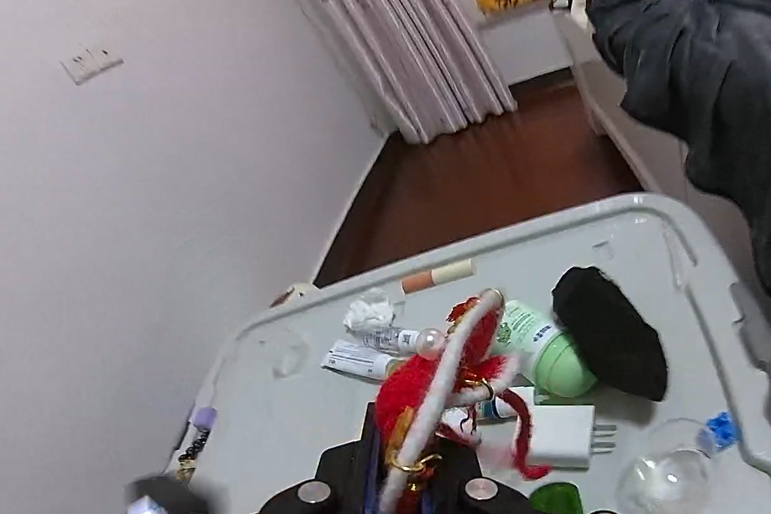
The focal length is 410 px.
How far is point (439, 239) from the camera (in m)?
1.26
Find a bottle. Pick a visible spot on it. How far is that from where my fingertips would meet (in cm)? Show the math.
Where the fingertips would meet: at (403, 426), depth ≈ 12.9 cm
Bottle: at (528, 332), depth ≈ 27.8 cm
Forward = object depth − fingertip depth = 27.8 − 12.9 = 14.9 cm
Right of the fingertips ≈ 9.0 cm
Down from the fingertips ≈ -2.4 cm
Straight-line distance = √(forward² + right² + down²) = √(14.9² + 9.0² + (-2.4)²) = 17.6 cm
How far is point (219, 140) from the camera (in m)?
0.98
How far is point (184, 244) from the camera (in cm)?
84.0
